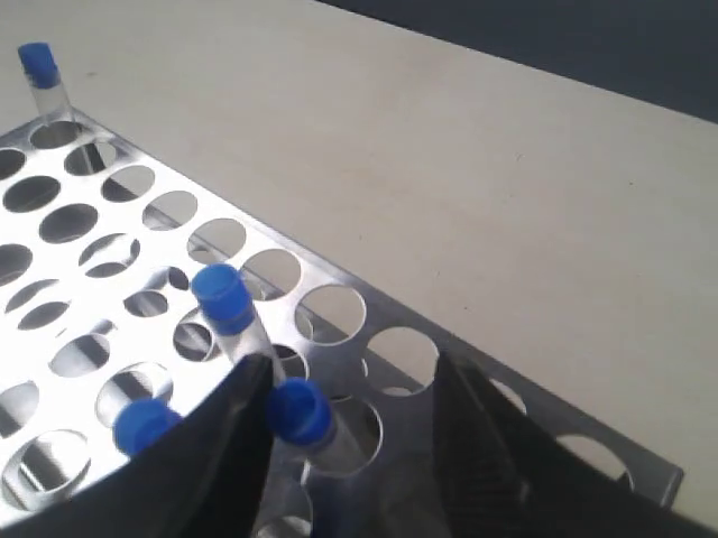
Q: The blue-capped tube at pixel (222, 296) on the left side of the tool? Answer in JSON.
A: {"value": true}
